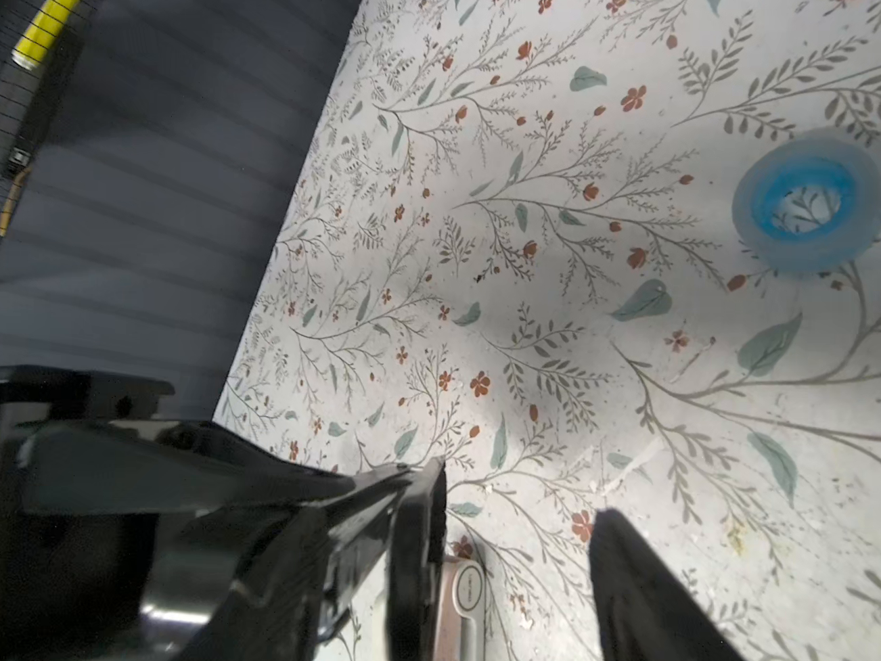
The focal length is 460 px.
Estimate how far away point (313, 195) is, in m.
0.61
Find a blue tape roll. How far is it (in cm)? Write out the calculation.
Pixel: (819, 162)
Opposite edges: (783, 144), (836, 265)
Apparent size = sqrt((836 - 783)^2 + (265 - 144)^2) = 132 px
Physical size ≈ 5.3 cm
Depth = focal length * physical size / apparent size = 460 * 5.3 / 132 = 18.5 cm
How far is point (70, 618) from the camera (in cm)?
12.7
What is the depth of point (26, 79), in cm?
39.6
